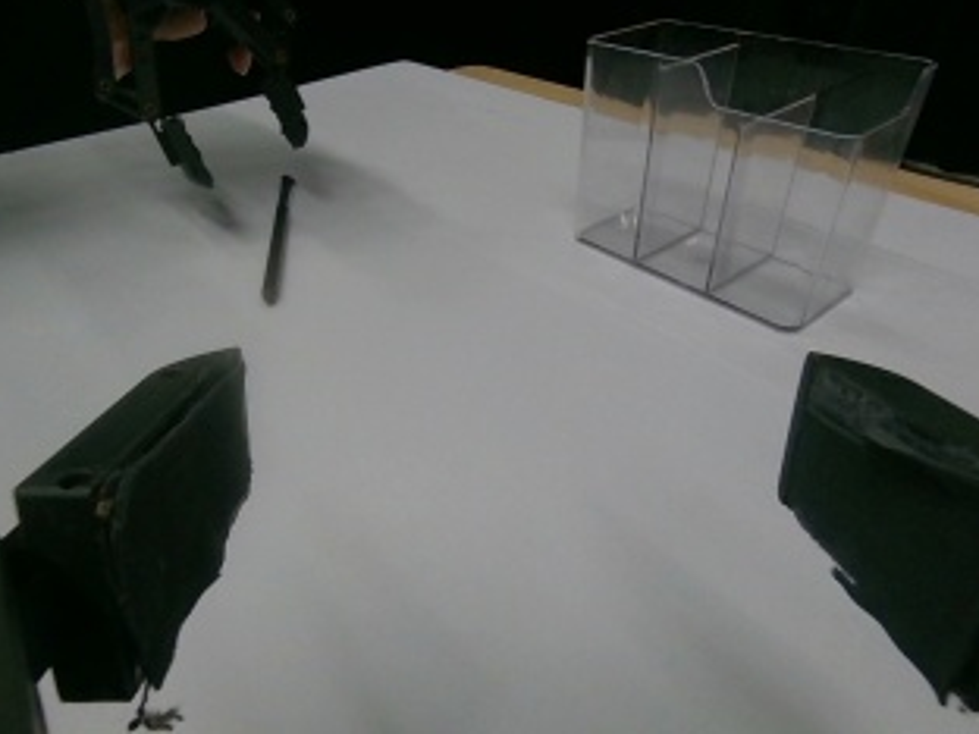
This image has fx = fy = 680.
Range to the organiser? Measure in centimetres. -> The depth is 26.5 centimeters.
From this photo, how wide is the organiser? Measure in centimetres. -> roughly 13.2 centimeters
Calculate the distance from the pen at (290, 180) to the organiser at (745, 127). Measure in centimetres. -> roughly 28.0 centimeters
Tell me how far into the scene the pen sits, measured from the camera. Measure in centimetres. -> About 43.9 centimeters.
